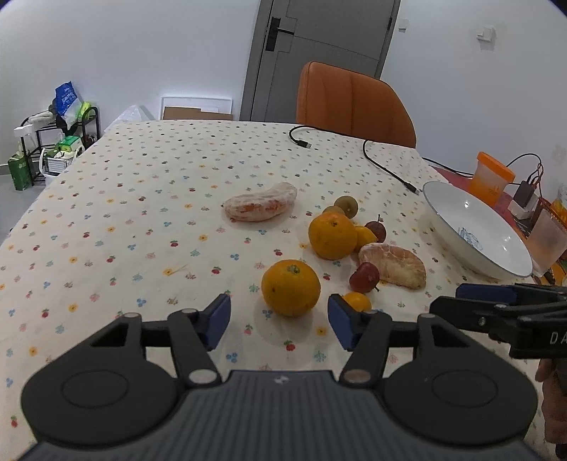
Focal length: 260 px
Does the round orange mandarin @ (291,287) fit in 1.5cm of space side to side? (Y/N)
N
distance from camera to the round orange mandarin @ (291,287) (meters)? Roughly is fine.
roughly 0.16m
